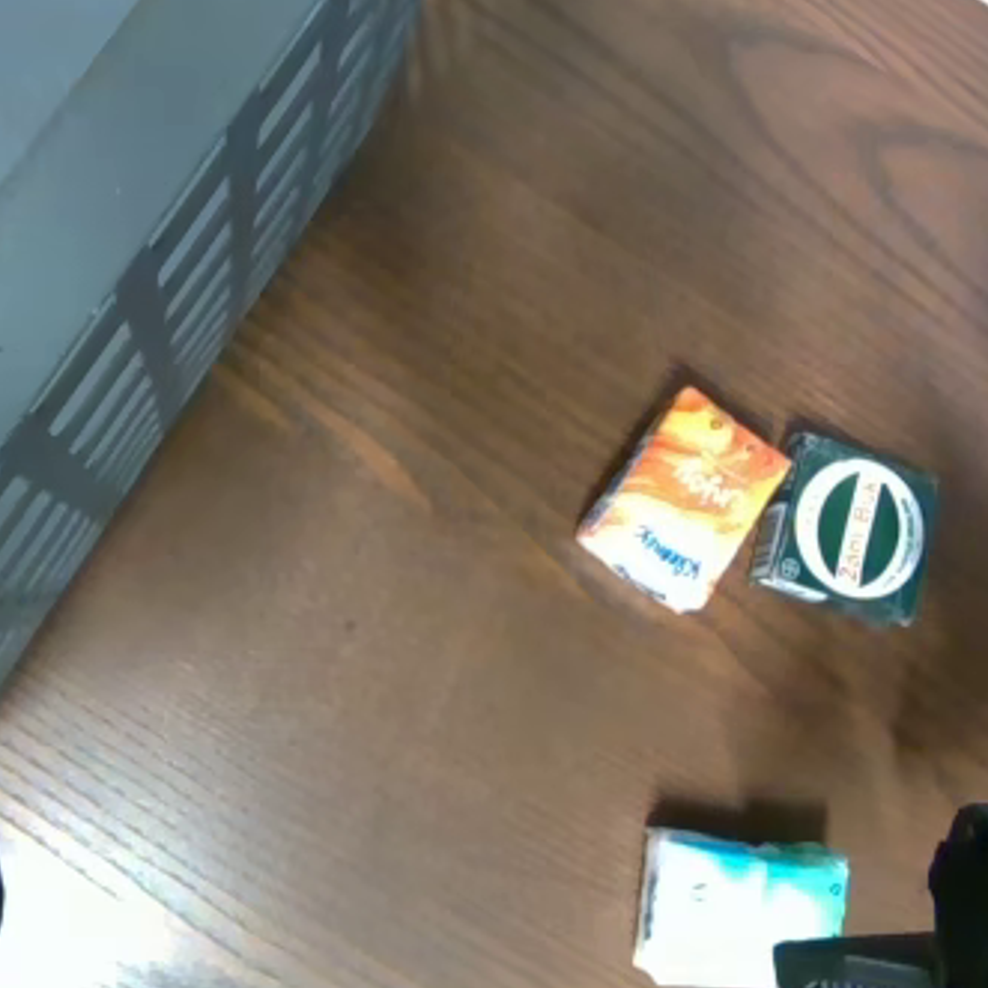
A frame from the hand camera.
Q: How far to the left or right of where the gripper is pointing is the grey basket seen at 156,162 in millimeters?
A: Left: 56 mm.
Q: Which side would I find the orange packet seen at 673,517 on relative to my fingers, left or right?
A: Right.
Q: distance camera the orange packet seen at 673,517
(Unit: millimeters)
A: 369 mm.
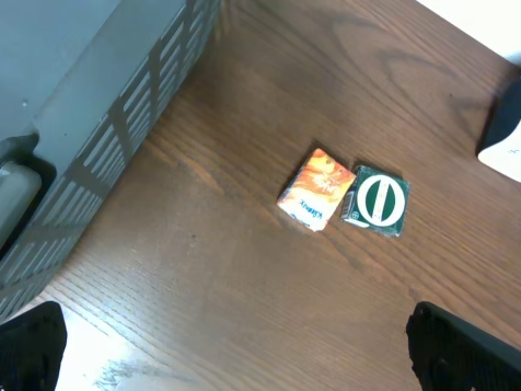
Q: How far to the left or right of where the gripper is pointing is the orange packet seen at 312,196 in millimeters?
A: Right: 82 mm.
Q: Which side would I find the grey basket seen at 135,56 on relative to my fingers, left or right?
A: Left.
Q: distance camera the grey basket seen at 135,56
(Unit: millimeters)
A: 182 mm.
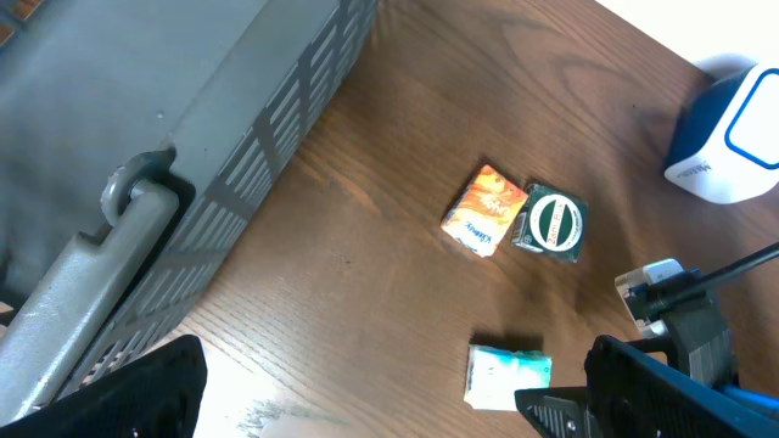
Q: How far to the left or right of where the gripper is pointing is the grey basket seen at 228,99 in millimeters?
A: Left: 73 mm.
Q: Which side would I find the orange packet seen at 480,218 on relative to my fingers, left or right?
A: Right.
Q: distance camera the orange packet seen at 480,218
(Unit: millimeters)
A: 369 mm.
